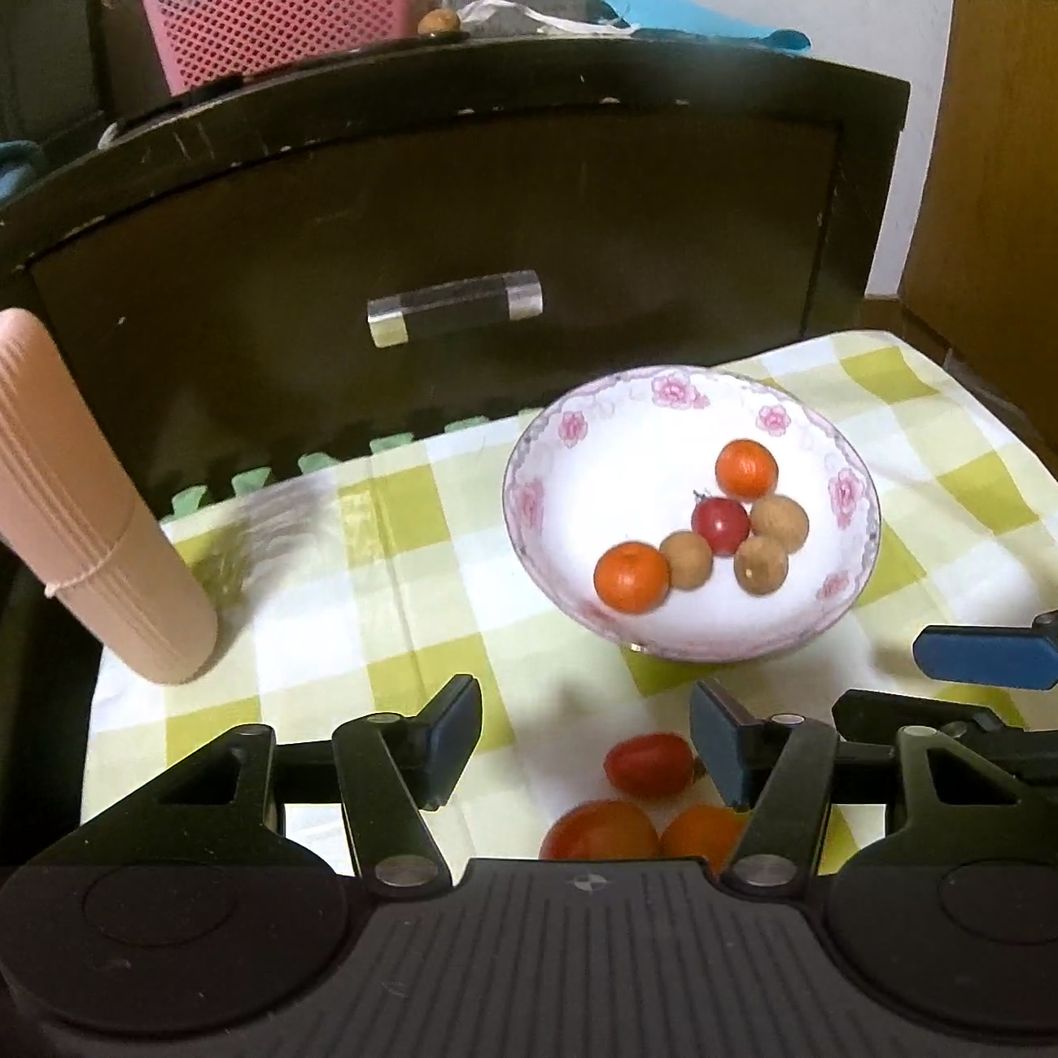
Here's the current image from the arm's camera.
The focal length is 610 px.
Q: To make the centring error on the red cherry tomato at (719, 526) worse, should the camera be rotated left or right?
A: Left
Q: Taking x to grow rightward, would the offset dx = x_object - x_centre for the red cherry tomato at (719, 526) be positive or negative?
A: Positive
